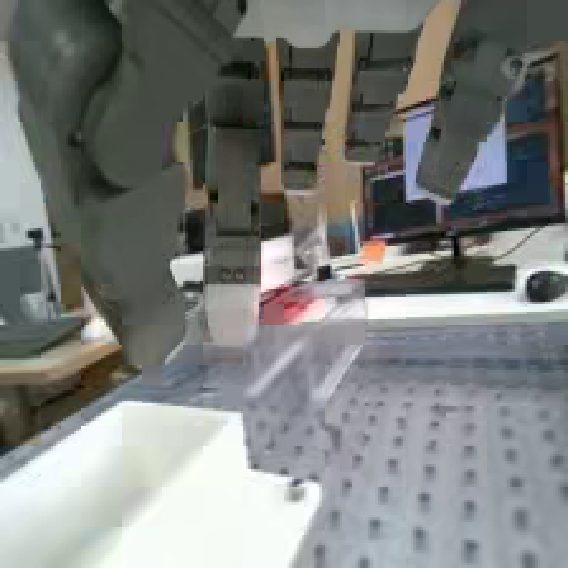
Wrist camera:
The camera sees the surface at x=234, y=432 at a depth of 19.8cm.
The surface at x=531, y=232 is farther from the camera than the surface at x=442, y=455 by 86.0cm.
Along the camera's viewing axis, the surface at x=419, y=356 is 39.6cm out.
The surface at x=277, y=508 is at a depth of 21.3cm.
The surface at x=138, y=412 is at a depth of 23.5cm.
